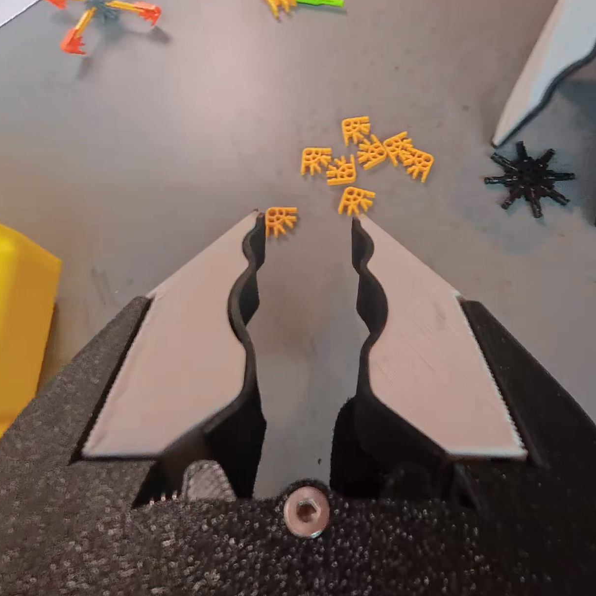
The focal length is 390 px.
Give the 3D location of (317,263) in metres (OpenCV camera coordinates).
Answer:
(0.010, -0.017, 0.183)

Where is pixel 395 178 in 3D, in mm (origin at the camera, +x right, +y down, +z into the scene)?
(50, -61, 191)

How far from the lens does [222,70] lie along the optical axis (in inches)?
8.59

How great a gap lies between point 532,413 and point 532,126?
0.595 ft

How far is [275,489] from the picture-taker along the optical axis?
0.161 m

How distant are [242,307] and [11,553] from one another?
0.190 ft

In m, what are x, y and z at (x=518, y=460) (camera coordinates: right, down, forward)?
(0.035, 0.025, 0.064)

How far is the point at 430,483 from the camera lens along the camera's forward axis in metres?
0.061

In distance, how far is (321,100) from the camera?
0.679 ft

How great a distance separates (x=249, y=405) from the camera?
0.075 metres

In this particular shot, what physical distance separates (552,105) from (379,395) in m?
0.206

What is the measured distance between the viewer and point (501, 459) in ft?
0.210

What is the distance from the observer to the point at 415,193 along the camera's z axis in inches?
7.39

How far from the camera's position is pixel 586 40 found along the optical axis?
0.142 metres

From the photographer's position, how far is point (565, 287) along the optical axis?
16.9cm
